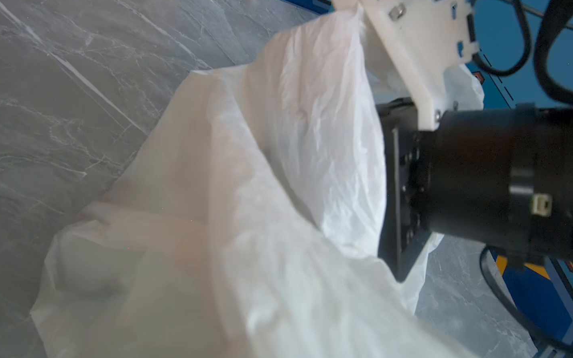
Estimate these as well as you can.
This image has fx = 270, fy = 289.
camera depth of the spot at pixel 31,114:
25.0 centimeters
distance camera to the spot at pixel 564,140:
9.2 centimeters
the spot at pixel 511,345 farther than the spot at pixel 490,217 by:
37.4 centimeters
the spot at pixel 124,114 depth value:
29.1 centimeters
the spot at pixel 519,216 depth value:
9.7 centimeters
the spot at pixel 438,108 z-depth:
11.5 centimeters
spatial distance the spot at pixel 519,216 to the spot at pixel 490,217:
0.9 centimeters
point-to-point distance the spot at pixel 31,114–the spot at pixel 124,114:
7.3 centimeters
